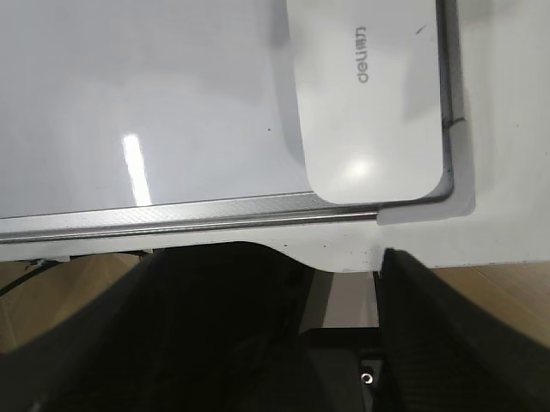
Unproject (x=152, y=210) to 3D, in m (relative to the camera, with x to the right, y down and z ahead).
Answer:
(-0.076, 0.012, 0.256)

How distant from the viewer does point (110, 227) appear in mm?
265

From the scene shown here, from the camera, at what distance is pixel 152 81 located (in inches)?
9.36

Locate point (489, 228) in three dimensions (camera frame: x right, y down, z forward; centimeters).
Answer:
(11.4, 2.1, 22.7)

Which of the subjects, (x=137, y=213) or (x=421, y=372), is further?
(x=137, y=213)

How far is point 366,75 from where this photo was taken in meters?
0.181

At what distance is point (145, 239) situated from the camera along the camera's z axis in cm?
26.1

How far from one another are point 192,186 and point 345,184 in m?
0.094

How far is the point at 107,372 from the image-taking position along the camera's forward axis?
8.1 centimetres

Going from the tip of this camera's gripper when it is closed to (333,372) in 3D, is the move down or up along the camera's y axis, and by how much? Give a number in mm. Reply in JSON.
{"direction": "down", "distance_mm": 88}

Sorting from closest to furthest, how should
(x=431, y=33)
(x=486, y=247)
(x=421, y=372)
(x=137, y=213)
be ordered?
(x=421, y=372) → (x=431, y=33) → (x=486, y=247) → (x=137, y=213)

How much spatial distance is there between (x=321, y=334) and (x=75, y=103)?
0.209 metres

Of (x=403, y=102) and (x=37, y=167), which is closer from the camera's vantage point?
(x=403, y=102)

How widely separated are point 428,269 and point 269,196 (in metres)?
0.142

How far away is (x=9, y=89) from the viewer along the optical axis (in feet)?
0.855

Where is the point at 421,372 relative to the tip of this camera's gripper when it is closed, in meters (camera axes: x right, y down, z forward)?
(0.033, 0.015, -0.027)

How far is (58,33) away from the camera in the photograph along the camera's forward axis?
24.5 cm

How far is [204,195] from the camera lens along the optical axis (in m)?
0.247

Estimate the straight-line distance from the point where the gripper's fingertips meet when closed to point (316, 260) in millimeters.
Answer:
136

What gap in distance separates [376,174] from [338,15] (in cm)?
7.1

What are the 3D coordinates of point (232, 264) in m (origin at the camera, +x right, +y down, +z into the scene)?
(-0.029, 0.049, 0.277)

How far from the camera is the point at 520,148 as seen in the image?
0.214 meters

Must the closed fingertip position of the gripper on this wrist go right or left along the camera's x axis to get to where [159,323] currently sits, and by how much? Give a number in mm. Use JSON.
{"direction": "left", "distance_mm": 30}

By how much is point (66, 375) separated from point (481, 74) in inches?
8.44

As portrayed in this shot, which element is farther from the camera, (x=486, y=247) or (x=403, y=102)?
(x=486, y=247)

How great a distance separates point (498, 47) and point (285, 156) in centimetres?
11.7

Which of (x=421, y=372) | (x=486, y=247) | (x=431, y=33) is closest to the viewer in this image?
(x=421, y=372)
